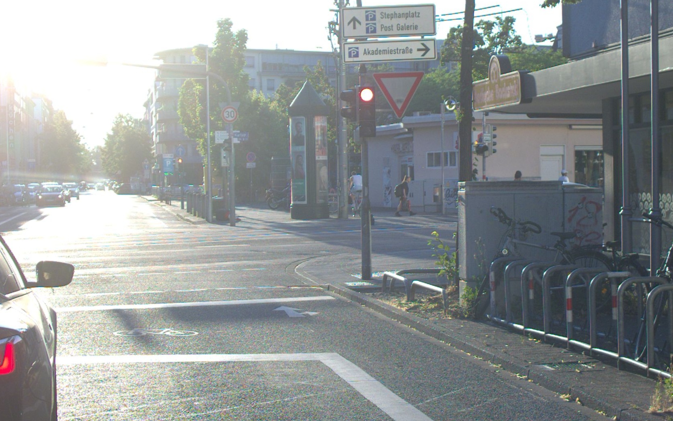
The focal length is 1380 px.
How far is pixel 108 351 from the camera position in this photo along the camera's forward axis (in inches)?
509

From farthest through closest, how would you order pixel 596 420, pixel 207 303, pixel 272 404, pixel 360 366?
pixel 207 303 > pixel 360 366 > pixel 272 404 > pixel 596 420

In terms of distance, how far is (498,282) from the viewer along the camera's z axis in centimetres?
1443

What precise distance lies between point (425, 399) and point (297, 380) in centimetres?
139

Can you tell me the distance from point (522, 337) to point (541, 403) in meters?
3.40

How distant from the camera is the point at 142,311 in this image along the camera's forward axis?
55.4 feet

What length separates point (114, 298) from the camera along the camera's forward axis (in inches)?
739

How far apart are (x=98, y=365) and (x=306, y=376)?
190cm

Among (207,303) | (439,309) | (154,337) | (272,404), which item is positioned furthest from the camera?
(207,303)

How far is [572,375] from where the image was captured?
10826mm

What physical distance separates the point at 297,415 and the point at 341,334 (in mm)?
5169

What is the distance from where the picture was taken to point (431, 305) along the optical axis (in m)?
17.1

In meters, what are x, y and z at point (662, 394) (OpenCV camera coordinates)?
(2.28, 1.27, 9.71)

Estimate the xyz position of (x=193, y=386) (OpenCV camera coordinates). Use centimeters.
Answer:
(-111, 136, 1071)

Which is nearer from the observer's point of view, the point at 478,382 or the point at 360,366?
the point at 478,382

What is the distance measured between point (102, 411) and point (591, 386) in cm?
363

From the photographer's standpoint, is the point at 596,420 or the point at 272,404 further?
the point at 272,404

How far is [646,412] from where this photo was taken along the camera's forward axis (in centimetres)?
916

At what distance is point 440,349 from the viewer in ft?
43.4

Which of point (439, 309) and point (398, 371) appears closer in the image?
point (398, 371)

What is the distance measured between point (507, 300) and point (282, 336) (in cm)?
241

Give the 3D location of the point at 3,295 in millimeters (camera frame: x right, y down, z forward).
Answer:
(-1381, 349, 5721)

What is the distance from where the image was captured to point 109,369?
11561 millimetres
